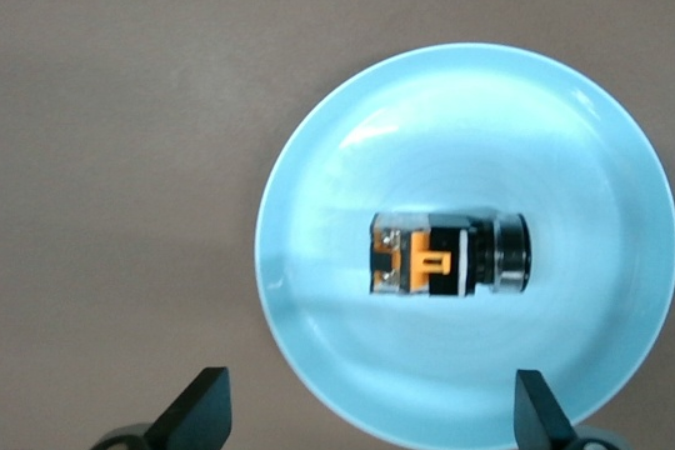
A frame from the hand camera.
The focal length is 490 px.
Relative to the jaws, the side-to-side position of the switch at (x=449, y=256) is twenty-nine millimetres to the right.
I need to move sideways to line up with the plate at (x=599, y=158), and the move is ninety-seven millimetres to the right.
